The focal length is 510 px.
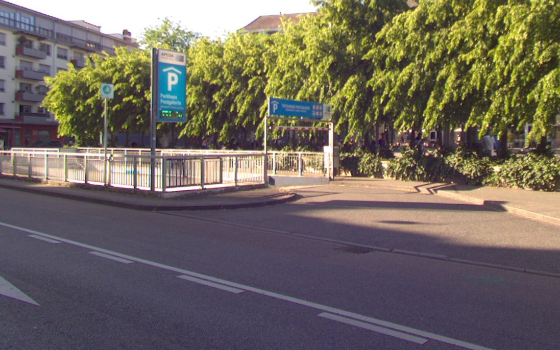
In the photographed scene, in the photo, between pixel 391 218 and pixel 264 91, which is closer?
pixel 391 218

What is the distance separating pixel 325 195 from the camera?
15171 millimetres

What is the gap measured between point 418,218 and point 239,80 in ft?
57.8

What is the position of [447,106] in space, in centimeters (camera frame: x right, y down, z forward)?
(540, -212, 1618)

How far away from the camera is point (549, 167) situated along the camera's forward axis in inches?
553

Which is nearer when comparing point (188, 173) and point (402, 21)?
point (188, 173)

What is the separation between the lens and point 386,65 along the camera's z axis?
18.1 m

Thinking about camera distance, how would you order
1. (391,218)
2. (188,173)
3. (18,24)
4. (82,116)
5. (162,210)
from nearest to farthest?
(391,218), (162,210), (188,173), (82,116), (18,24)

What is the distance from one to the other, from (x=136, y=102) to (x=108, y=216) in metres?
22.5

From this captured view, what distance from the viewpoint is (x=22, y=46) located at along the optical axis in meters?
63.3

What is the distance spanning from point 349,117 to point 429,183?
3935 mm

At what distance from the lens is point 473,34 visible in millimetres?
14856

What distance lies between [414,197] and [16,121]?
6211 centimetres

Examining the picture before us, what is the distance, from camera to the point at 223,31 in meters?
53.1

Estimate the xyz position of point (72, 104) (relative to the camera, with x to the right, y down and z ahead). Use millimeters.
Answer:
(-14466, -4813, 35273)

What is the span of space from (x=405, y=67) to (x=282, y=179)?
659cm

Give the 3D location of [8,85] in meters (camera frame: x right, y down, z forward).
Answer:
(-33.77, -10.82, 62.89)

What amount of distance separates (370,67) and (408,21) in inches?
88.9

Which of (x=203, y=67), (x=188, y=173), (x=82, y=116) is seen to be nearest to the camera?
(x=188, y=173)

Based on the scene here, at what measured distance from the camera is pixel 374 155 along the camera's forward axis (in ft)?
72.0

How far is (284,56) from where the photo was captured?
77.9 ft

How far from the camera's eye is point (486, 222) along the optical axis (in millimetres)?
10045
